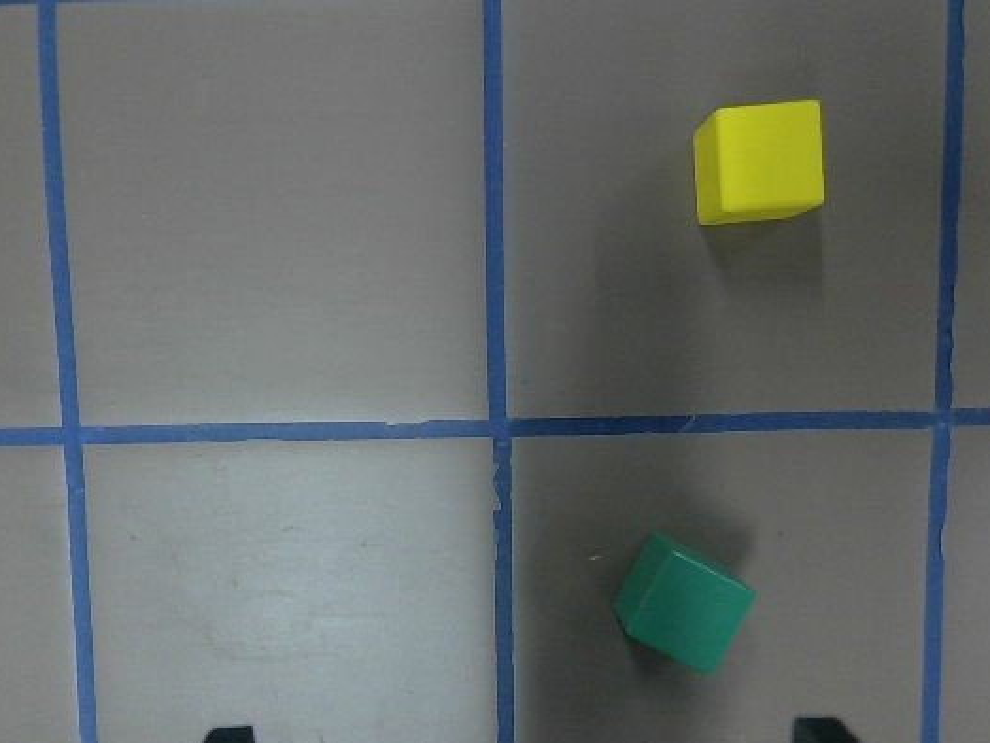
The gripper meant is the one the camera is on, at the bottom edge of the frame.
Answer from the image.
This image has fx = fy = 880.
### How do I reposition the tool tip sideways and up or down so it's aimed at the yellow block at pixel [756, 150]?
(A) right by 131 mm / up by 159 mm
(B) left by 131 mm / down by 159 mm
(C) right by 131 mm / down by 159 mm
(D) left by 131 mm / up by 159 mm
(A) right by 131 mm / up by 159 mm

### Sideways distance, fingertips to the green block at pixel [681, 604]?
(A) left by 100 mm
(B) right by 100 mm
(B) right by 100 mm

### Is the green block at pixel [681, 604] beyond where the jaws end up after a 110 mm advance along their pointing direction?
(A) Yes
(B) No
(A) Yes

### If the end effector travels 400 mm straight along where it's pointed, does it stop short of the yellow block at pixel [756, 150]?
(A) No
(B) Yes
(A) No

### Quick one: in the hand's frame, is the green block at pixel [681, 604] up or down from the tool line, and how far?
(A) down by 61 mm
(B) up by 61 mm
(A) down by 61 mm

